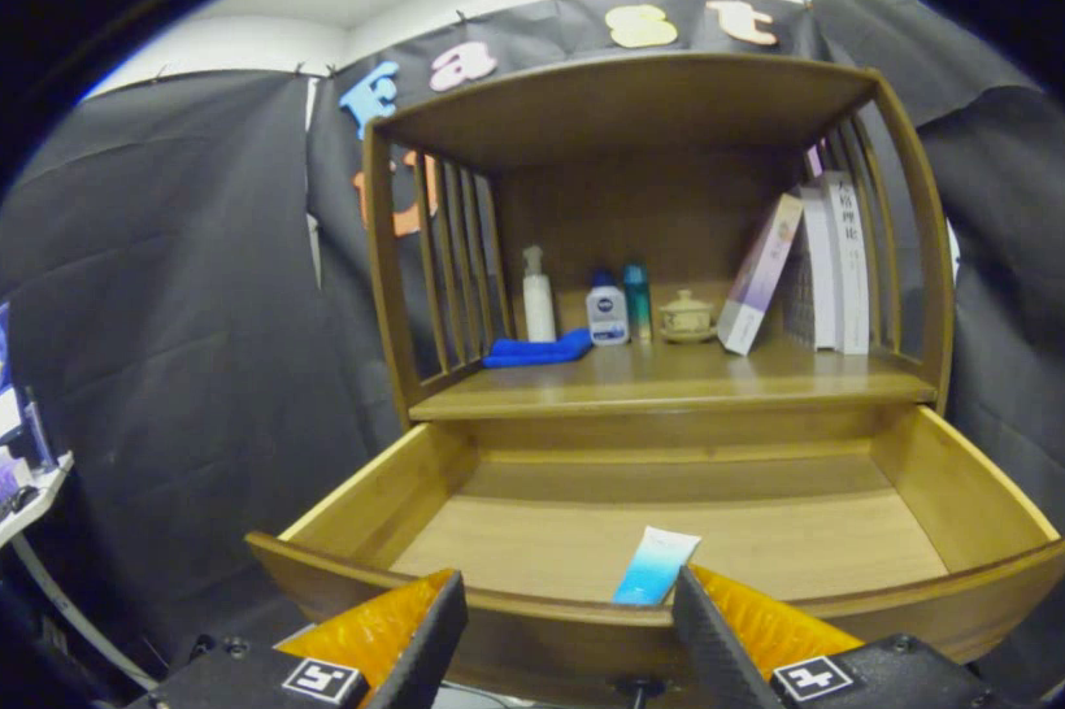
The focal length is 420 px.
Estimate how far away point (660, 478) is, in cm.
43.9
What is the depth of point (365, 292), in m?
1.02
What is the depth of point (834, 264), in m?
0.41
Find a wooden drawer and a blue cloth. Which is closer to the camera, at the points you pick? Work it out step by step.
Wooden drawer: pixel (850, 505), depth ≈ 32.1 cm
Blue cloth: pixel (514, 353), depth ≈ 57.0 cm
Comparison: 32.1 < 57.0
Closer: wooden drawer
